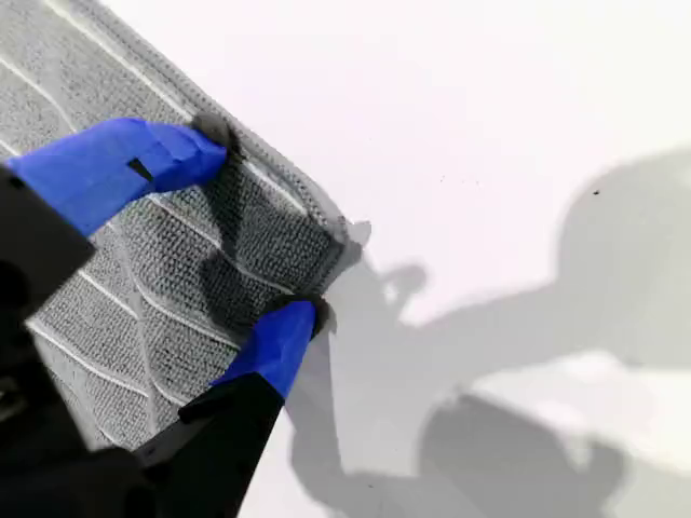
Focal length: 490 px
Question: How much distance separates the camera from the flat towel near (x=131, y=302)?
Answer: roughly 15.4 centimeters

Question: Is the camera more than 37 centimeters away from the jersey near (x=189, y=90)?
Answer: not in the image

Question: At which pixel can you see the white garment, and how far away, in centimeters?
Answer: can't see any white garment

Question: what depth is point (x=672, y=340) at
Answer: roughly 11.1 centimeters

